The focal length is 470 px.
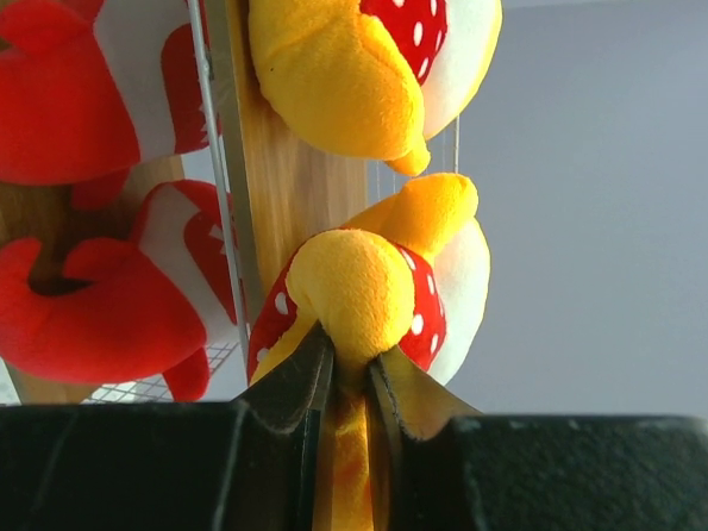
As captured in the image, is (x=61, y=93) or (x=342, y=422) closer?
(x=342, y=422)

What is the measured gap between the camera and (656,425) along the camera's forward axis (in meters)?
0.033

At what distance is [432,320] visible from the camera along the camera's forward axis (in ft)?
0.538

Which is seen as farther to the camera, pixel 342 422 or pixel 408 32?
pixel 408 32

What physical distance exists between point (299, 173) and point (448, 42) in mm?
95

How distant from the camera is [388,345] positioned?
11.4 centimetres

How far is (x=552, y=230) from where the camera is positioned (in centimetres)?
69.1

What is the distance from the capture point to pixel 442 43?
0.713 ft

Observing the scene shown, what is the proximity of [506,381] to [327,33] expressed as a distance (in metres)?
0.644

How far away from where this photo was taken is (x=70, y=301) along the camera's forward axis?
26.4 cm

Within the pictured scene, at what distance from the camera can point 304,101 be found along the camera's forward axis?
0.170 meters

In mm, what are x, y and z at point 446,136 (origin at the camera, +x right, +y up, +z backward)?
(68, 95, -345)

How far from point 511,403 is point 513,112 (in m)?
0.440

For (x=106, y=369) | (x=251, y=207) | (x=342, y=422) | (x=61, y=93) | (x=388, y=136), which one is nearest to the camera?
(x=342, y=422)

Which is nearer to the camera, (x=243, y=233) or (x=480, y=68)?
(x=243, y=233)

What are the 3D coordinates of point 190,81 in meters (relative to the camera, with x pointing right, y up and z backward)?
(-0.092, 0.104, -0.264)

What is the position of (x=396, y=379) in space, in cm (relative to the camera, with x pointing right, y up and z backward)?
(0.8, -2.2, -9.2)

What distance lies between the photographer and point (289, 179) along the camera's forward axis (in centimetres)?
22.5

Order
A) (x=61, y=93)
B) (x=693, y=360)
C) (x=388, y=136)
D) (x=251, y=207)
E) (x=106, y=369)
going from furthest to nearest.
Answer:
1. (x=693, y=360)
2. (x=106, y=369)
3. (x=61, y=93)
4. (x=251, y=207)
5. (x=388, y=136)

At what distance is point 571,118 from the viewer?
69.5cm

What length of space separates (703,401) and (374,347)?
2.369 ft

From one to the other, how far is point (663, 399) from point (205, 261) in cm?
65.4

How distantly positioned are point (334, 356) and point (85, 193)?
9.78 inches
